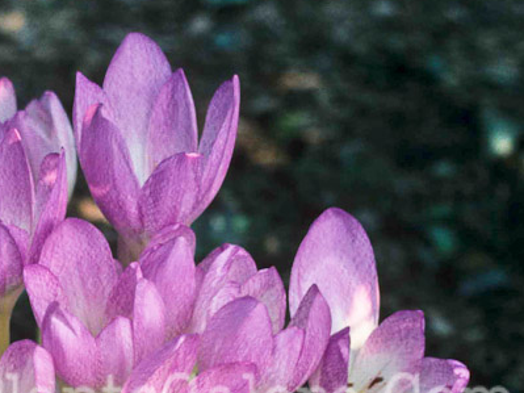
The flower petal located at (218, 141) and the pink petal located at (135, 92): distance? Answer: Around 0.042 m, point to point.
